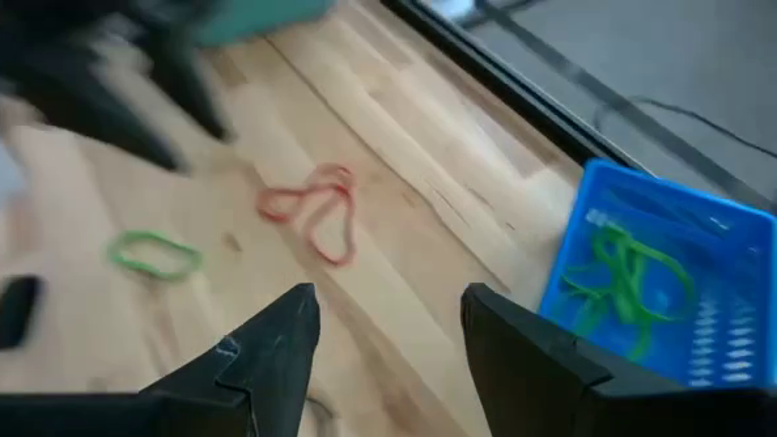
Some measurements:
required lateral move for the teal basket @ [246, 18] - Left.
fingertip-to-blue basket @ [708, 351] lateral offset - 0.20 m right.
the blue basket @ [708, 351] above/below tool axis (wrist cam) - 0.10 m down.
